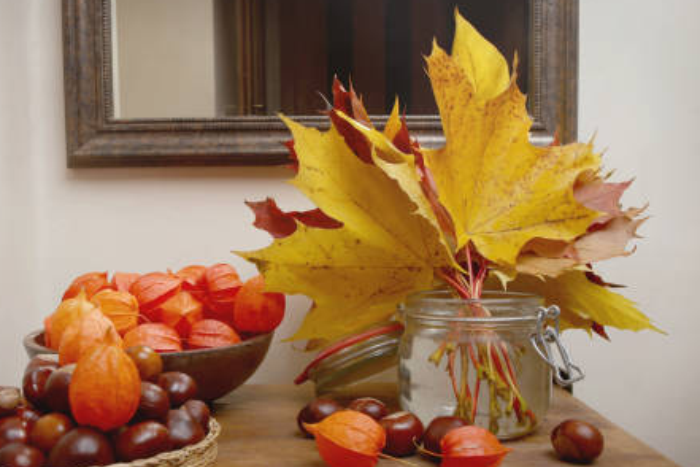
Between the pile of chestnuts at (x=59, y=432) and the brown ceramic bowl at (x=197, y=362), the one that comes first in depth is the pile of chestnuts.
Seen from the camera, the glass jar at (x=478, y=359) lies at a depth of 51.2 centimeters.
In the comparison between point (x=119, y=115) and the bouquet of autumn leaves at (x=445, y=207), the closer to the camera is the bouquet of autumn leaves at (x=445, y=207).
